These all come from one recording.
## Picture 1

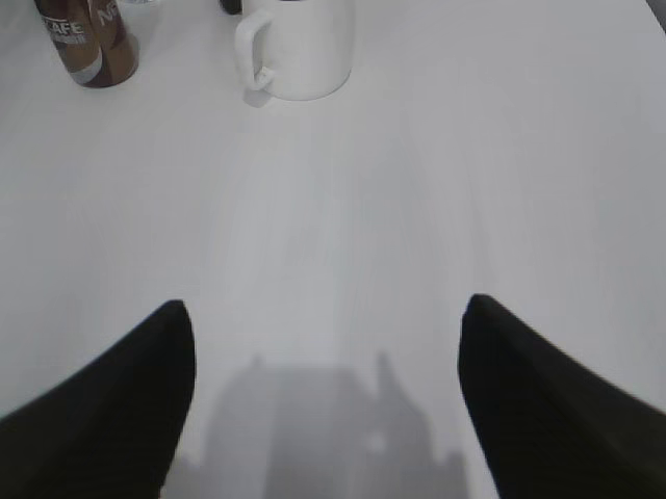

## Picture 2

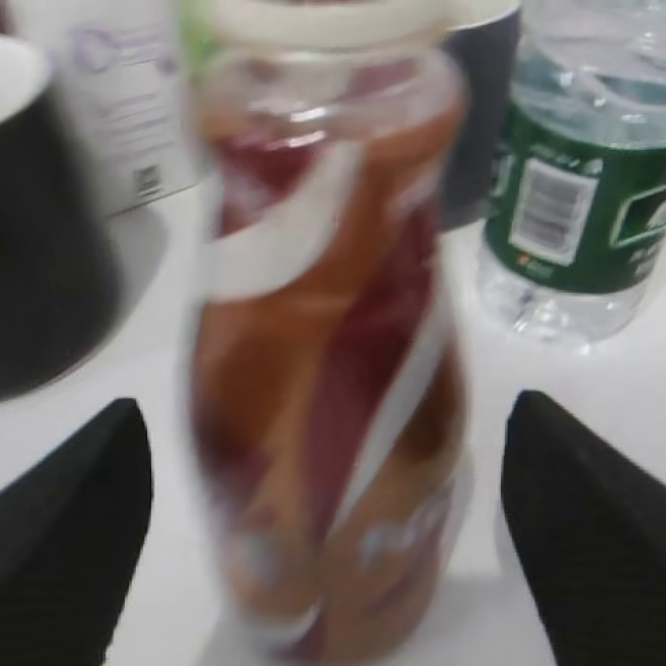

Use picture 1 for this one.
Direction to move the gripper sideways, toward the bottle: left.
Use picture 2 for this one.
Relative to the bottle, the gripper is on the left.
